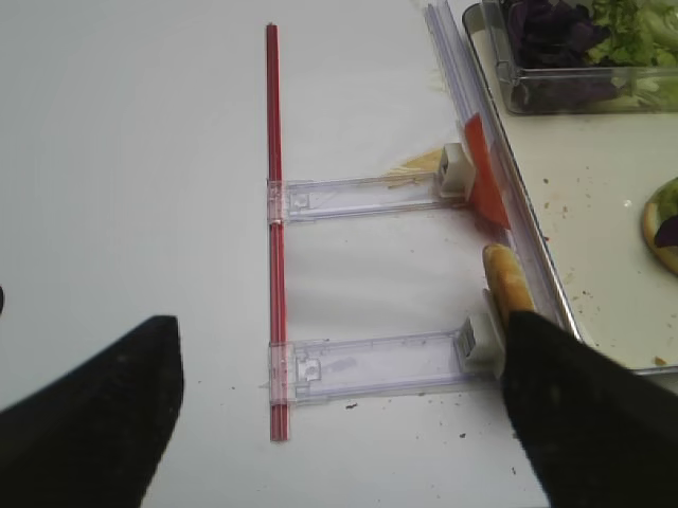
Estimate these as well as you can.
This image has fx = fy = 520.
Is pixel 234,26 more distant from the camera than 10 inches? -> Yep
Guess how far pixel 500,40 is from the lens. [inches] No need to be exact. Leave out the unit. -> 18
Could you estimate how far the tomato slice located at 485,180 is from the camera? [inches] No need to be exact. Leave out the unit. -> 14
